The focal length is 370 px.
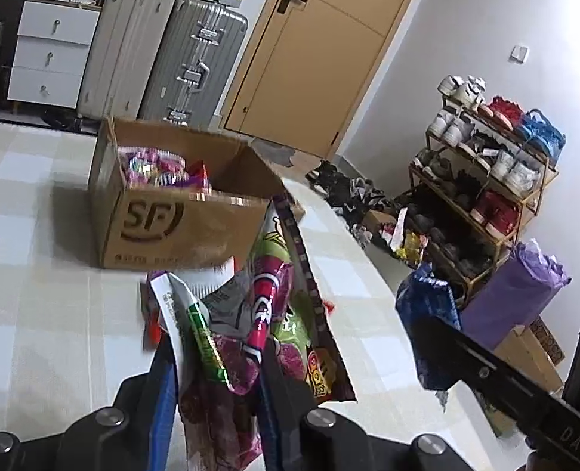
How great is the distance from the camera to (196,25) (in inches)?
69.54

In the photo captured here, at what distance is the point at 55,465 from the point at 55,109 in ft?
7.81

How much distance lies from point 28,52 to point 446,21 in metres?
3.01

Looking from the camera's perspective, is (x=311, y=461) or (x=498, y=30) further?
(x=498, y=30)

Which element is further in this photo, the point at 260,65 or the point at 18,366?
the point at 260,65

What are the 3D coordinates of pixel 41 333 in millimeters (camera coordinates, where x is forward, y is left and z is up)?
(305, 253, -102)

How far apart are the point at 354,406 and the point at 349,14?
3025 millimetres

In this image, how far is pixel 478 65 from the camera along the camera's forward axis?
7.272ft

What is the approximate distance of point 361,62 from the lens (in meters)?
2.92

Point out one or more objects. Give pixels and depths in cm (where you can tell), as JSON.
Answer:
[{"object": "blue packet", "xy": [430, 309]}, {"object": "door", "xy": [335, 16], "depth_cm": 258.9}, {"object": "open cardboard box", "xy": [179, 219], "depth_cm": 42.5}, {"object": "shoe rack", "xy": [484, 183], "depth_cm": 196.4}]

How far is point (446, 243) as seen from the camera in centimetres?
205.3

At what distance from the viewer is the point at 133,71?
180.9 cm

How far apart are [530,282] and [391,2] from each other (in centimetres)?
251.6

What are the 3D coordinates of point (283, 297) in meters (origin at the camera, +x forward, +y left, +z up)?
(0.136, 0.002, -0.023)

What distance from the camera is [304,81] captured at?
285.2 cm

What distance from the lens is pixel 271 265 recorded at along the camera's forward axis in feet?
0.45

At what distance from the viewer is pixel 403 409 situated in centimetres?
47.7

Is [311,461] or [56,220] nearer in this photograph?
[311,461]
